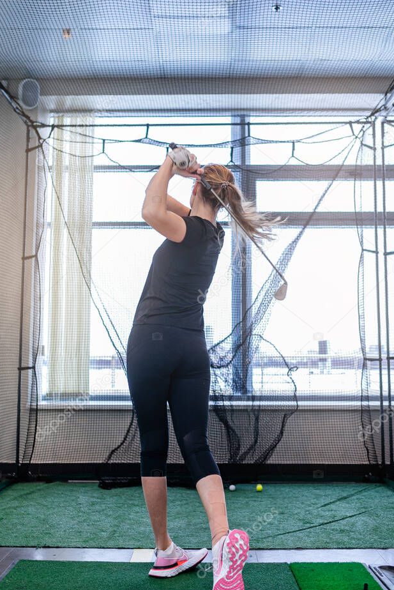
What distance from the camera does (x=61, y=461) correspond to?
3.62m

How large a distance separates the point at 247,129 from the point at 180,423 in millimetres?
2767

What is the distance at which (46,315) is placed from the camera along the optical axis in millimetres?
3860

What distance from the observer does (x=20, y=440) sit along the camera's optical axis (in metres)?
3.60

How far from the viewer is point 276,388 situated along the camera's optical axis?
11.1ft

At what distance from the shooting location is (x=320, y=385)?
3685 mm

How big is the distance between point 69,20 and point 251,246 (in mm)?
1860

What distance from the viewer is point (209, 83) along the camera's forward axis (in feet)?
13.1

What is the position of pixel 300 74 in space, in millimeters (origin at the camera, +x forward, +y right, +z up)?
(3949, 780, 1661)

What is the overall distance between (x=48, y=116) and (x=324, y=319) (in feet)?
8.61

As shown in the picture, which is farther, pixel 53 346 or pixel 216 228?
pixel 53 346

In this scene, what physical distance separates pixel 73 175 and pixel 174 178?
751 mm

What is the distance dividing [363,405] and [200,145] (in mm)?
2074

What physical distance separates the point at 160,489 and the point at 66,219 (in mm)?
2535

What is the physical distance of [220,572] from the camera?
1.49 metres

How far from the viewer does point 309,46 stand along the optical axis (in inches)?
142

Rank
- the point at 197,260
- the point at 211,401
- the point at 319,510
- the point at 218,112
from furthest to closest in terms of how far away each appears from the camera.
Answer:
the point at 218,112 > the point at 211,401 > the point at 319,510 > the point at 197,260

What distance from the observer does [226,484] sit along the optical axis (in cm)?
325

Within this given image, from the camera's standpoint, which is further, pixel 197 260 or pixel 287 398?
pixel 287 398

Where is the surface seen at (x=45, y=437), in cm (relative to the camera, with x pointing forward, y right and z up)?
(367, -106, -100)

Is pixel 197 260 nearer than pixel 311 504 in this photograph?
Yes

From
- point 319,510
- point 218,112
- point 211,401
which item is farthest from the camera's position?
point 218,112

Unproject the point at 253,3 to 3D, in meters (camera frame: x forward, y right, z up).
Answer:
(3.16, 0.34, 1.75)
